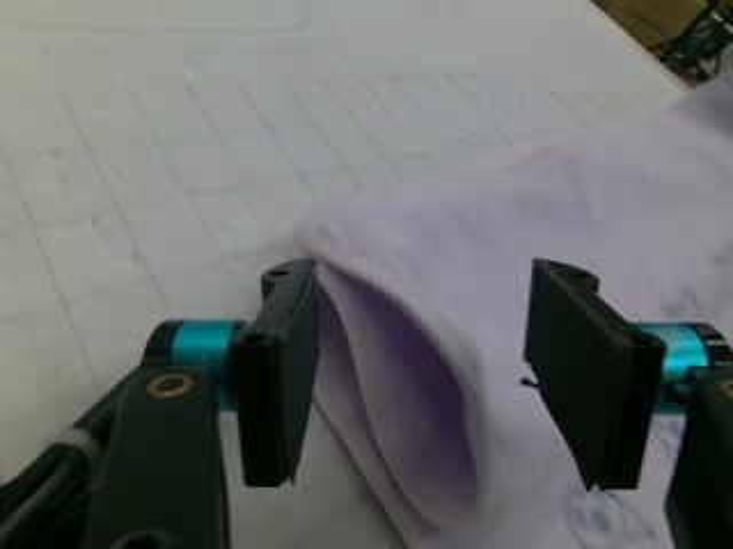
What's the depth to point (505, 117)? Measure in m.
0.254 metres
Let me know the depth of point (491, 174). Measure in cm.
20.6 centimetres
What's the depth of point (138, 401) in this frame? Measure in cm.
6.3 centimetres
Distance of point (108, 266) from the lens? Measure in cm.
12.4 centimetres
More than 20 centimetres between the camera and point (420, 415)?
No
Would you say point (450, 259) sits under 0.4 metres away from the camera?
Yes
